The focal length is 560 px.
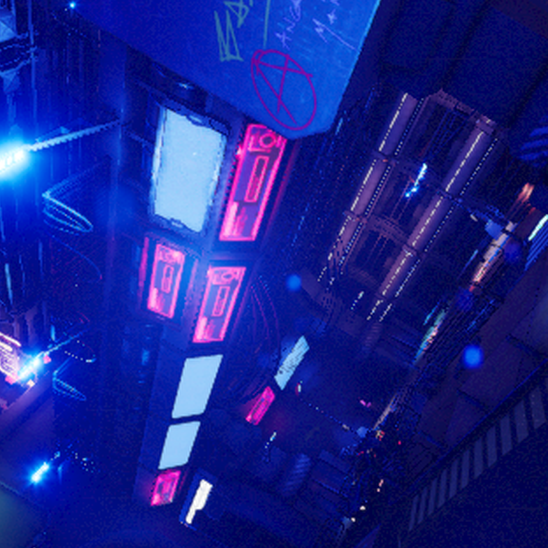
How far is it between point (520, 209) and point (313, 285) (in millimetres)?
16307

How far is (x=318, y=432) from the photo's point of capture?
37.4 m

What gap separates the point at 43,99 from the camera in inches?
1815

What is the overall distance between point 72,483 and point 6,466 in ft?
16.9

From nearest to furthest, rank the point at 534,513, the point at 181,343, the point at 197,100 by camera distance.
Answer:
1. the point at 534,513
2. the point at 197,100
3. the point at 181,343

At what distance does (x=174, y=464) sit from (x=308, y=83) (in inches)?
824

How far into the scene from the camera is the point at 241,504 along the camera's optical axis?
2950 cm

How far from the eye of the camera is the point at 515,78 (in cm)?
1250

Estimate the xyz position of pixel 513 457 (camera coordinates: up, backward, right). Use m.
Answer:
(-4.50, -12.70, 5.87)

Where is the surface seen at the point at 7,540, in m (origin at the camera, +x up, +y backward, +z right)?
(-12.59, -28.09, -12.19)

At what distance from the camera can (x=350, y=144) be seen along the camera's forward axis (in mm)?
32354

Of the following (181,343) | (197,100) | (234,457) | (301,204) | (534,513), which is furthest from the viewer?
(234,457)

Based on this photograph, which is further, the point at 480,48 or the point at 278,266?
the point at 278,266

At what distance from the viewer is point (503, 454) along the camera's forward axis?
1347cm

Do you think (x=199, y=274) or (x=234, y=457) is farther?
(x=234, y=457)

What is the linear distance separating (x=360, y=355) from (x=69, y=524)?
20.6 meters

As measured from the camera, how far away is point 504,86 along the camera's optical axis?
1272 cm

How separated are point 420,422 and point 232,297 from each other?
11.6 m

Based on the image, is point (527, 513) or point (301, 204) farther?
point (301, 204)

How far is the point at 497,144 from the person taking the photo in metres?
30.4

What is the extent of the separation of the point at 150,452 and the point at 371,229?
67.9 feet

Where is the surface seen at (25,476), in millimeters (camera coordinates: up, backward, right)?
(-10538, -30834, -12439)

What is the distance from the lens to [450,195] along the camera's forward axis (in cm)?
3315
